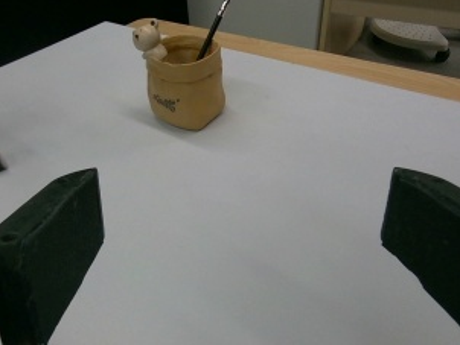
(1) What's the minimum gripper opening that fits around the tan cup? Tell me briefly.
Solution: Just about 3.0 in.
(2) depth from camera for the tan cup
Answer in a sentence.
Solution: Its depth is about 12.3 in.
